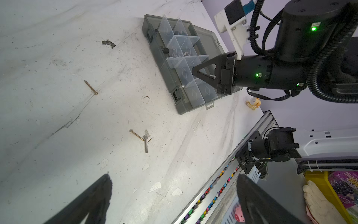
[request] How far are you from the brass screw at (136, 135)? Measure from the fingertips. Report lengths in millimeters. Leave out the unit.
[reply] 219
